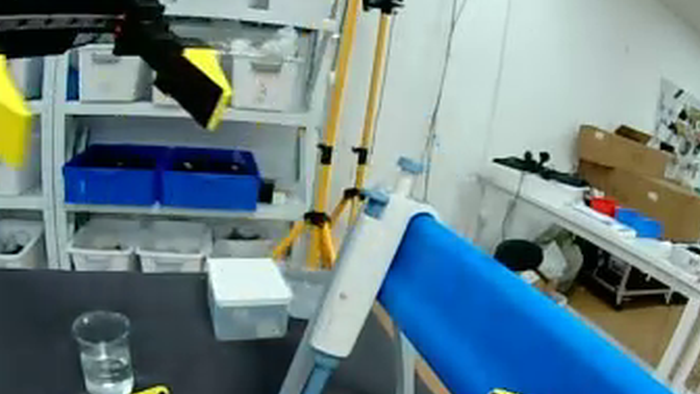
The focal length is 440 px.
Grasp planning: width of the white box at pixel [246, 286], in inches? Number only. 4.3
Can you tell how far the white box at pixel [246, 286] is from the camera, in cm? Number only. 59.5
